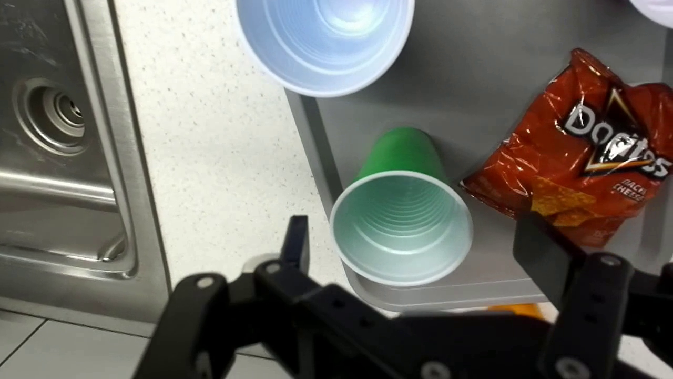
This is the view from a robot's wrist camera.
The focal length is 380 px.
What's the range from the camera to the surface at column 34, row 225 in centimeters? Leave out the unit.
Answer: 54.8
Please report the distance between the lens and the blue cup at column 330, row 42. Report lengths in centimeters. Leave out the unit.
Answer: 27.3
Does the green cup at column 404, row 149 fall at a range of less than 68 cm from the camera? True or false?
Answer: true
